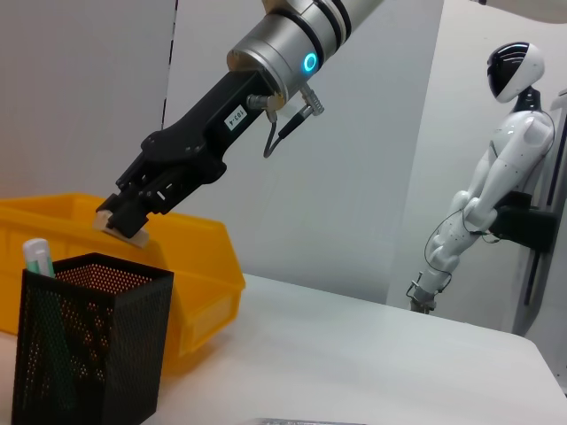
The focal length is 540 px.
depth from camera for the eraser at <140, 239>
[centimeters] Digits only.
43.5
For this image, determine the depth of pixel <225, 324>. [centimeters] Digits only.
52.9
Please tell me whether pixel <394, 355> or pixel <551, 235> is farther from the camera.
pixel <551, 235>
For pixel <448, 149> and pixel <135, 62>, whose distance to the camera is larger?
pixel <448, 149>
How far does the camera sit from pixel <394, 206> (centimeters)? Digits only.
81.2
